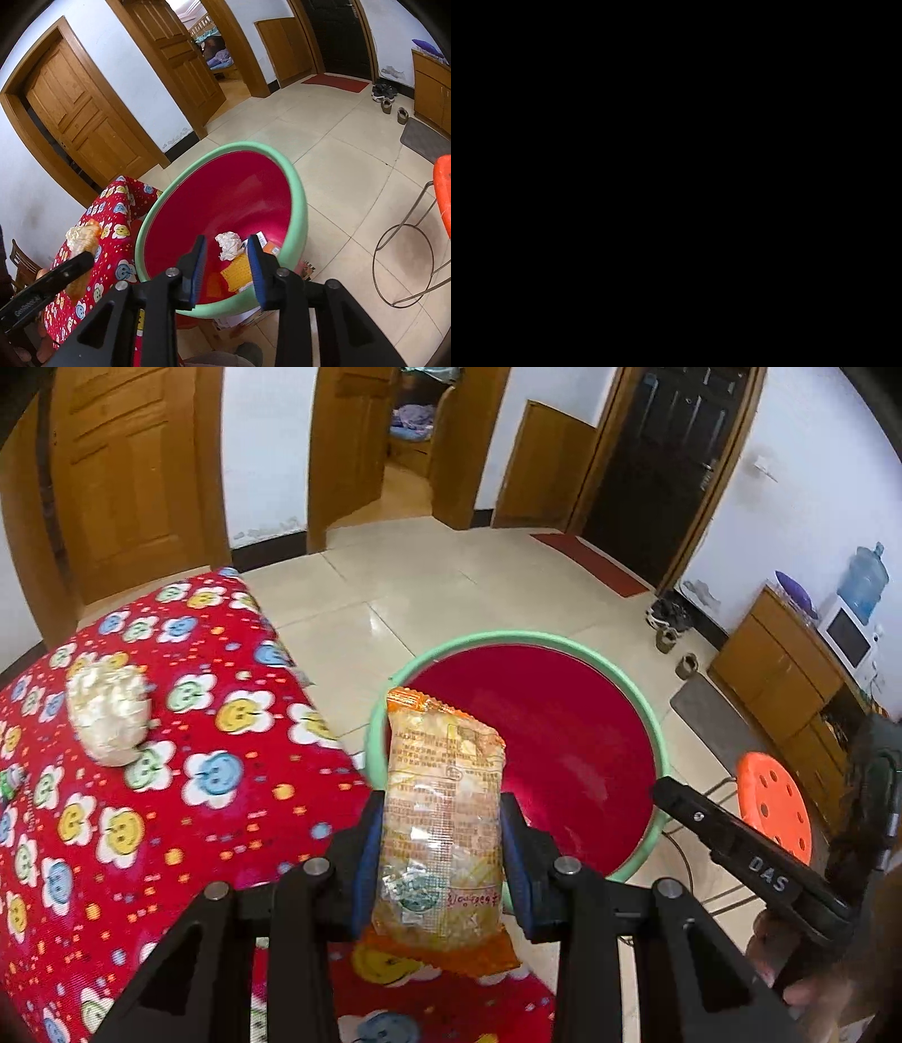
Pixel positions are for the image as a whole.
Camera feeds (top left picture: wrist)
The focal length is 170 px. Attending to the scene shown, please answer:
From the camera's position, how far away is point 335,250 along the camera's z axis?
0.544m

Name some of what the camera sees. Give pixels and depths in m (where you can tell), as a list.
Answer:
- orange carton (269, 248)
- packet (80, 248)
- basin (299, 198): 0.153 m
- grey mat (426, 138)
- yellow wrapper (238, 272): 0.357 m
- crumpled white tissue (229, 244): 0.365 m

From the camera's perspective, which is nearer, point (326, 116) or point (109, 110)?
point (326, 116)

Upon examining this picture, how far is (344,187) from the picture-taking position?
680 mm

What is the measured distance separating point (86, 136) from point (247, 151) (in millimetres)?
1831

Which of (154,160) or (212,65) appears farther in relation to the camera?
(212,65)

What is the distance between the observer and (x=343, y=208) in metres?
0.628

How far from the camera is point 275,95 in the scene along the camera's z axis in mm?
1623

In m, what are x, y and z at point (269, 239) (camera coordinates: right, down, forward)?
(0.100, 0.099, 0.384)

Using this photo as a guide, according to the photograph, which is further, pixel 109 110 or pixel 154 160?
pixel 154 160

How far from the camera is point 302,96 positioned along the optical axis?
138.0 centimetres

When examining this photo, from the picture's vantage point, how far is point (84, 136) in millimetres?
1235

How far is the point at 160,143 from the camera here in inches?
56.65

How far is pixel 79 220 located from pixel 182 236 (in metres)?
0.374

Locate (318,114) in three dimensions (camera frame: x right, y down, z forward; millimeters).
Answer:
(732, -649, 1112)

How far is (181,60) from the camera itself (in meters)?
1.398

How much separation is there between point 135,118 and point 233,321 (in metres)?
1.501

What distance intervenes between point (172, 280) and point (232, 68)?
3466 mm
